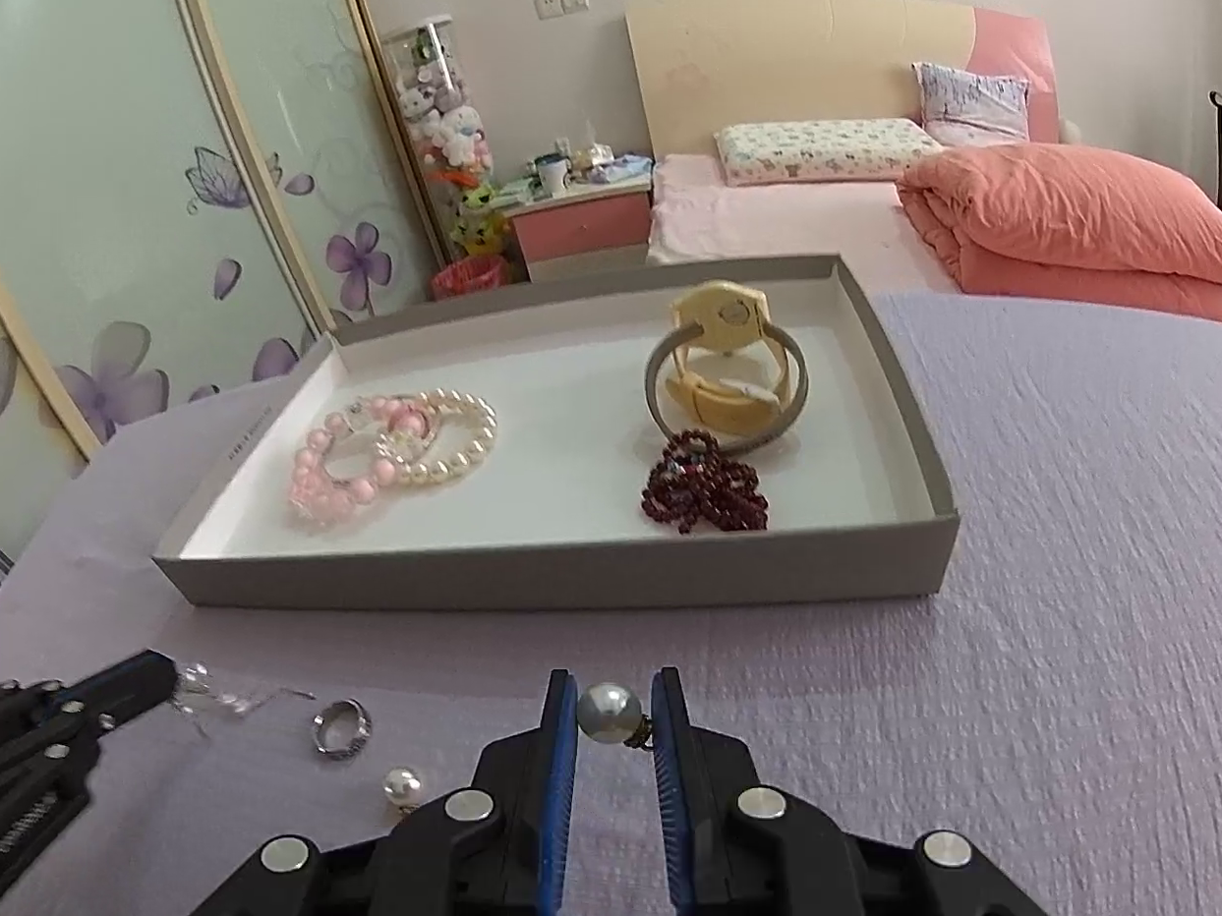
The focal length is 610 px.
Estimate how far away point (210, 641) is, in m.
0.230
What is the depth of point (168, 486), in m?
0.347
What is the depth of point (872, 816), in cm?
13.6
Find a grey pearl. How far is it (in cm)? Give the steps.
Pixel: (608, 711)
Opposite edges: (612, 744), (614, 683)
Apparent span = √((614 − 612)² + (744 − 683)²) = 61 px
Real span ≈ 1.3 cm
Depth = focal length × real span ÷ apparent span = 610 × 1.3 ÷ 61 = 13.0 cm
